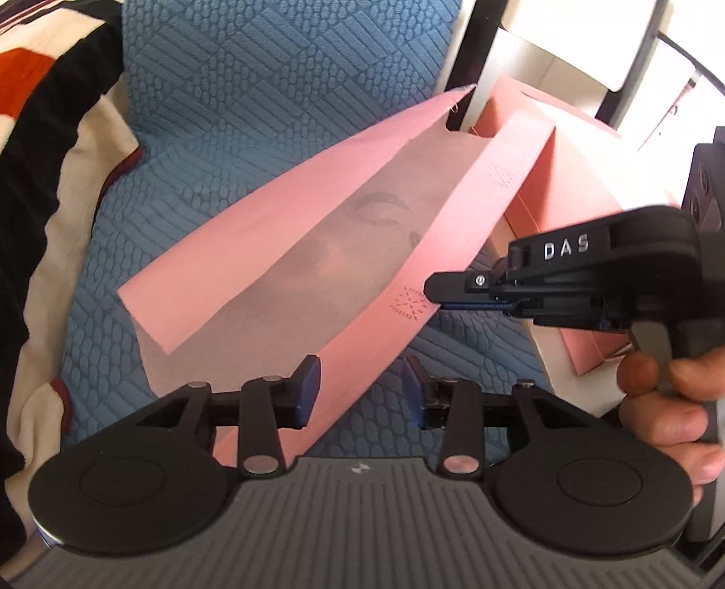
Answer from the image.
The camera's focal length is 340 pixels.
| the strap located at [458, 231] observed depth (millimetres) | 219 |
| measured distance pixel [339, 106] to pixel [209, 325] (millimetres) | 297 |
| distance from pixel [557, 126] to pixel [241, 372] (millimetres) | 375 |
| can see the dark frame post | 1 |
